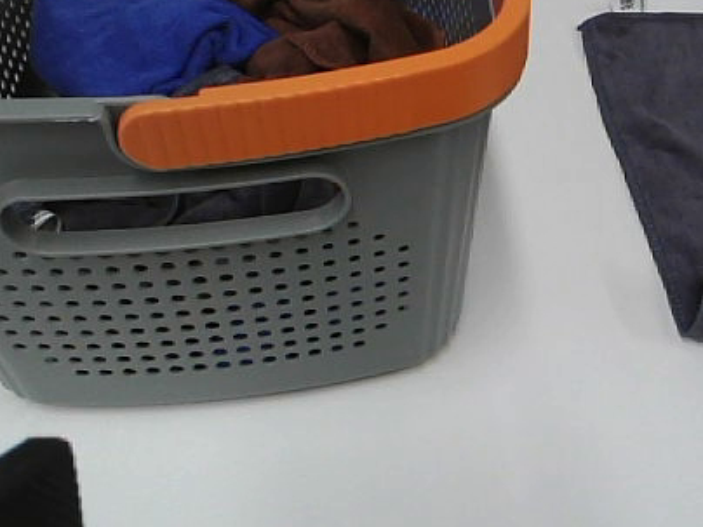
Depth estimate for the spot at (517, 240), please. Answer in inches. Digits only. 18.7
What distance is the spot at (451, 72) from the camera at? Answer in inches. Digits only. 10.6
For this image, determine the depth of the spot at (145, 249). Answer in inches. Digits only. 12.2
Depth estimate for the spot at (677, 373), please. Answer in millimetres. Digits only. 412
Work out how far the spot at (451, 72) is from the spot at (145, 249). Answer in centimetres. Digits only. 12.5
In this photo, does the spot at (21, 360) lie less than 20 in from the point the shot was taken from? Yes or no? yes
